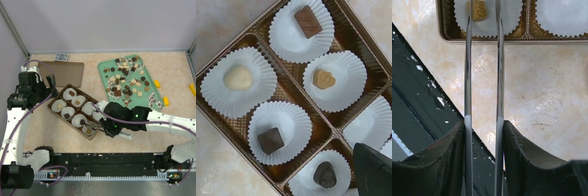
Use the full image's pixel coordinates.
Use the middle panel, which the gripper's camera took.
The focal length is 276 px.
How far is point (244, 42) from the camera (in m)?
0.31
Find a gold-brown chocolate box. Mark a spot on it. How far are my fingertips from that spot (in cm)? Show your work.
Where the fingertips would meet: pixel (273, 151), depth: about 14.9 cm
Gold-brown chocolate box: pixel (287, 90), depth: about 33.7 cm
Ahead = object depth - fingertip depth = 33.7 - 14.9 = 18.8 cm
Right of the fingertips: about 1.7 cm
Down from the fingertips: about -4.9 cm
Straight-line distance = sqrt(ahead^2 + right^2 + down^2) = sqrt(18.8^2 + 1.7^2 + (-4.9)^2) = 19.5 cm
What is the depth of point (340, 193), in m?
0.37
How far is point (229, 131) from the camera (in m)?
0.32
